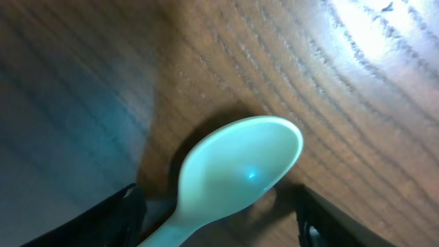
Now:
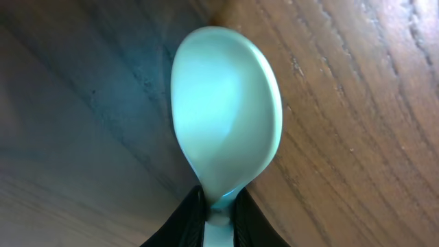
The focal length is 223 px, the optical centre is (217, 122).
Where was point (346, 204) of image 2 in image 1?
[271, 233]
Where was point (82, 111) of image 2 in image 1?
[39, 178]
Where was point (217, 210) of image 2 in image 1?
moved
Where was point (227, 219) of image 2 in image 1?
moved
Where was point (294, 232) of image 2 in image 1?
out of view
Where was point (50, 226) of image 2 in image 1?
out of view
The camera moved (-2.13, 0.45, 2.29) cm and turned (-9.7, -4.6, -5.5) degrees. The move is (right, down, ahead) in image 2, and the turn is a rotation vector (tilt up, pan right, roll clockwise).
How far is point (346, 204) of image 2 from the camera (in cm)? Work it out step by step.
Same point in image 1: (271, 233)
Lens distortion: small
Corrected for the turn = (271, 233) rotated by (9.7, 4.6, 5.5) degrees = (277, 196)
Parallax in x = 277 - 346 = -69 px
Pixels from centre = 277 - 217 = 60 px
Depth = (focal length * move right - pixels from centre * move ahead) / parallax = (223 * (-2.13) - 60 * 2.29) / (-69) = (-474.99 - 137.4) / (-69) = -612.39 / (-69) = 8.9 cm
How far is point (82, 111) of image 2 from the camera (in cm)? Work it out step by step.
Same point in image 1: (39, 178)
Lens distortion: small
Corrected for the turn = (39, 178) rotated by (9.7, 4.6, 5.5) degrees = (67, 122)
Parallax in x = 67 - 82 = -15 px
Pixels from centre = 67 - 217 = -150 px
Depth = (focal length * move right - pixels from centre * move ahead) / parallax = (223 * (-2.13) - (-150) * 2.29) / (-15) = (-474.99 - (-343.5)) / (-15) = -131.49 / (-15) = 8.8 cm
